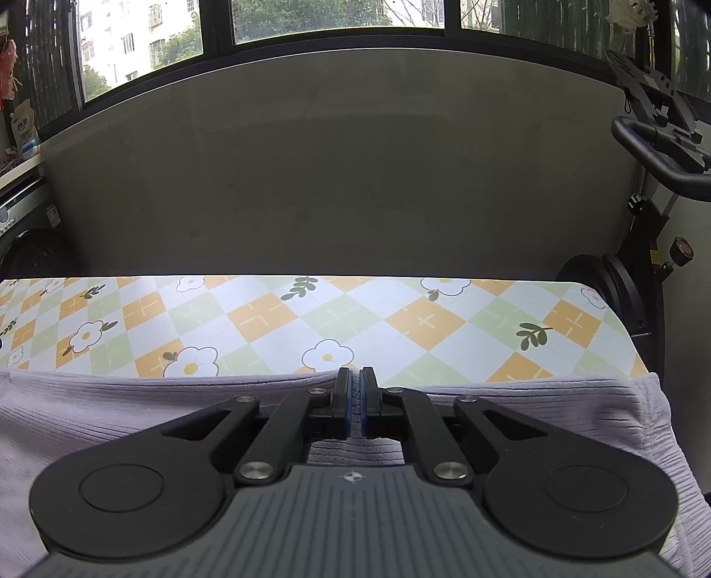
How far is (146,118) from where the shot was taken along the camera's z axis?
79.5 centimetres

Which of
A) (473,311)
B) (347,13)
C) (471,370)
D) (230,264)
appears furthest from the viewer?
(230,264)

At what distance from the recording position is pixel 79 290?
1.251 feet

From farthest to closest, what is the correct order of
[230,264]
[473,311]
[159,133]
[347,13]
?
1. [230,264]
2. [159,133]
3. [347,13]
4. [473,311]

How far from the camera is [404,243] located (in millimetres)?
988

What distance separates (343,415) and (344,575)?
0.057 metres

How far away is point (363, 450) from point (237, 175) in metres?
0.939

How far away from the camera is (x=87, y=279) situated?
15.92 inches

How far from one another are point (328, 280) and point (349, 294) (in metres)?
0.034

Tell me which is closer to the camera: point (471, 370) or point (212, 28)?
point (471, 370)

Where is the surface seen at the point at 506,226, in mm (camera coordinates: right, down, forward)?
(466, -200, 916)

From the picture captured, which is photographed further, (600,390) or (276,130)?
(276,130)

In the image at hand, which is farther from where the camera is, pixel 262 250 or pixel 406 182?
pixel 262 250

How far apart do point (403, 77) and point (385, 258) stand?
21.31 inches

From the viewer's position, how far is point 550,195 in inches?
32.88

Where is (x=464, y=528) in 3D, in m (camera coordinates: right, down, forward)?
(0.017, 0.037, 0.040)

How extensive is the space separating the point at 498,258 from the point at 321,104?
0.698 meters

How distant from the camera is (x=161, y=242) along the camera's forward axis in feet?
3.464

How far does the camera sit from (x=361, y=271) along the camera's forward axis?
105.9 centimetres

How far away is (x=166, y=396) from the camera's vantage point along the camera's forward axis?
0.167m

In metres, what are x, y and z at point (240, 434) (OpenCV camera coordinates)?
(-0.028, 0.036, 0.075)

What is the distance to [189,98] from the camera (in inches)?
30.07

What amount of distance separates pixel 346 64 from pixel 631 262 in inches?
32.87
